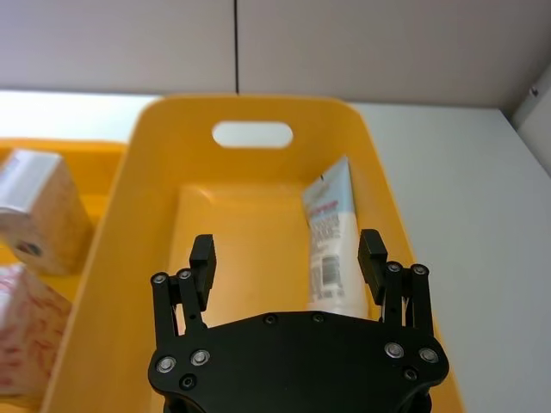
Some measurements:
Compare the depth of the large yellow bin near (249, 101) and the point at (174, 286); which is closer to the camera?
The point at (174, 286).

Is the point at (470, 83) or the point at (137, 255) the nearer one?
The point at (137, 255).

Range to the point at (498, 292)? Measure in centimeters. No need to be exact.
About 33 centimetres.

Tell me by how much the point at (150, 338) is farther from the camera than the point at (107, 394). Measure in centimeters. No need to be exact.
About 7 centimetres.

